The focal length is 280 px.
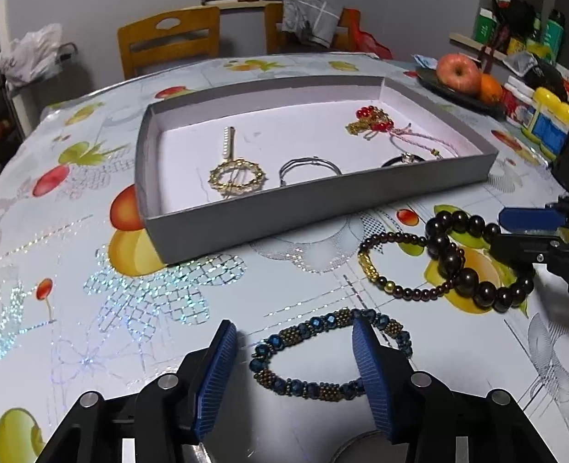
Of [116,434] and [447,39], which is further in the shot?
[447,39]

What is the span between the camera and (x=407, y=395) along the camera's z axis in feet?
0.22

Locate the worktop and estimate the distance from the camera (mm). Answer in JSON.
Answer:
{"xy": [67, 321], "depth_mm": 123}

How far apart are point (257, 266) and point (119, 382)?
97mm

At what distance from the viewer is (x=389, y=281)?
14.1cm

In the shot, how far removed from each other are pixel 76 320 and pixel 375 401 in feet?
0.52

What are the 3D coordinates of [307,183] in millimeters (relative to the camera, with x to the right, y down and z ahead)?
(12, -25, 147)

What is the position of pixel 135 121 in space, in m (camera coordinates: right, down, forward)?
(-0.190, -0.144, 0.306)

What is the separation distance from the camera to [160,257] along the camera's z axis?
5.77 inches

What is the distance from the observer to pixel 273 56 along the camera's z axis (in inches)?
21.08

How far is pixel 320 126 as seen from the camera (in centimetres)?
27.4

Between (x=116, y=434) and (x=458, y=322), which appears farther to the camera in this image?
(x=458, y=322)

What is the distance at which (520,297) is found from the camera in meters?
0.13

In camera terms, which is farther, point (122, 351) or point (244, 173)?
point (244, 173)

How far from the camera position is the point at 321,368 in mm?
115

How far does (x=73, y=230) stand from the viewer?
0.17m

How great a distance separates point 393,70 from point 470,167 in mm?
455

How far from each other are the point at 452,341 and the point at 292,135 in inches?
8.50
